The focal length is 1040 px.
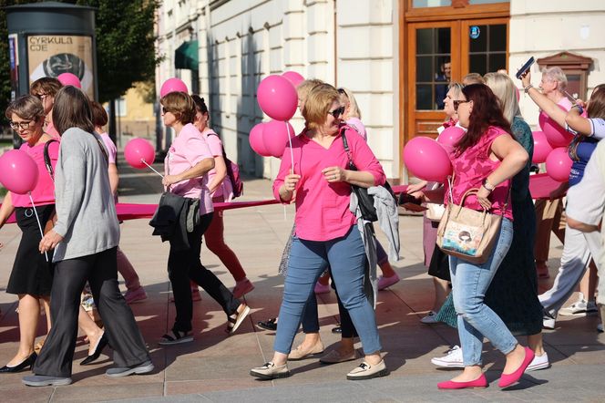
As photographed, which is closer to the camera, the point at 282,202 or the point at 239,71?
the point at 282,202

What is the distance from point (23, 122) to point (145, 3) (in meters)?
18.9

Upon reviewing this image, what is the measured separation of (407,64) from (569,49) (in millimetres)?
2426

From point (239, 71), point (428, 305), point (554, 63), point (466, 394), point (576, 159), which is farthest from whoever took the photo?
point (239, 71)

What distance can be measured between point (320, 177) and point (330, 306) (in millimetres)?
2537

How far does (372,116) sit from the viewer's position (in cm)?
1530

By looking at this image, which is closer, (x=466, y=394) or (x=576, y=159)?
(x=466, y=394)

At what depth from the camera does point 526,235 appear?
6242mm

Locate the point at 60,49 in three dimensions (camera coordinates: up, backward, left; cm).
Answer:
(236, -1627, 377)

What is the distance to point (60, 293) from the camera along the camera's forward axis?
20.5 ft

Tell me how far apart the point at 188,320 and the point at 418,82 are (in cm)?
857

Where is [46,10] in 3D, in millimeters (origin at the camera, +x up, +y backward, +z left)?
(2941, -16094, 3951)

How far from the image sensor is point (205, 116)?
26.3 ft

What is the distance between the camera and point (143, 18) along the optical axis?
78.7ft

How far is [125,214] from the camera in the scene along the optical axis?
7.74 metres

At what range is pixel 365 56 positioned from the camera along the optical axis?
49.9 feet

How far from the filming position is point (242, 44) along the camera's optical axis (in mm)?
27188

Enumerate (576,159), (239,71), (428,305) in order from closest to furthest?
(576,159)
(428,305)
(239,71)

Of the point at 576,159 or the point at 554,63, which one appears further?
the point at 554,63

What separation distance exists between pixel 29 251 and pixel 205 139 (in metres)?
1.56

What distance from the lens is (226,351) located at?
709cm

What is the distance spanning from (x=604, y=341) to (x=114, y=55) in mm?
17519

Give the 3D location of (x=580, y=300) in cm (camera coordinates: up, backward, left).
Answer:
(-75, -796, -212)
